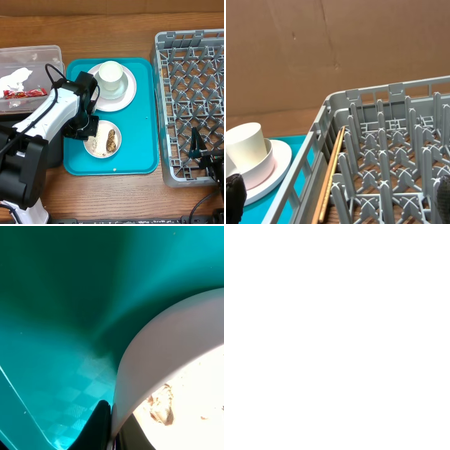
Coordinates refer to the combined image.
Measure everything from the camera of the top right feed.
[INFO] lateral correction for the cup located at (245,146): Left
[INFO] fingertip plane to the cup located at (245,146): 22.8 centimetres
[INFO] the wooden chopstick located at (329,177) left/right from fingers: Left by 1.9 centimetres
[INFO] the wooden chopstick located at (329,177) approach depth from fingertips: 17.8 centimetres
